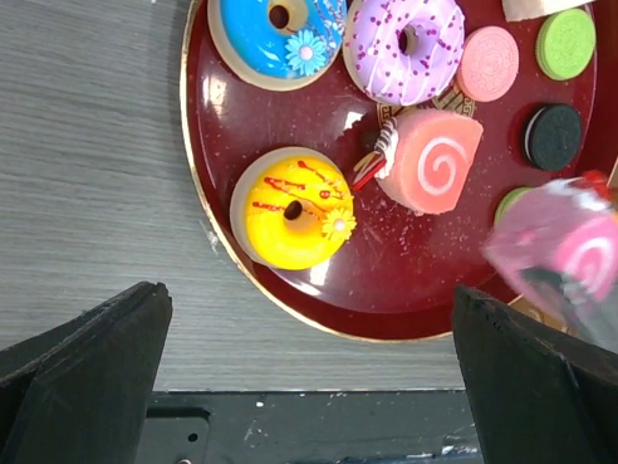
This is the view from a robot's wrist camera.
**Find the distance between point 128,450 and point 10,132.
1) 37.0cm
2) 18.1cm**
2

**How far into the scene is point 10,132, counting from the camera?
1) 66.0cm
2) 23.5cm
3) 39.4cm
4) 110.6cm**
2

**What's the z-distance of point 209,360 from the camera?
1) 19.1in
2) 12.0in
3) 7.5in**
2

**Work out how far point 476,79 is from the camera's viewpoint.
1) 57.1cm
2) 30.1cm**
2

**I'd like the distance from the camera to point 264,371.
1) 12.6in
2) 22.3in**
1

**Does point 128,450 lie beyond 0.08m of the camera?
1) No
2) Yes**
2

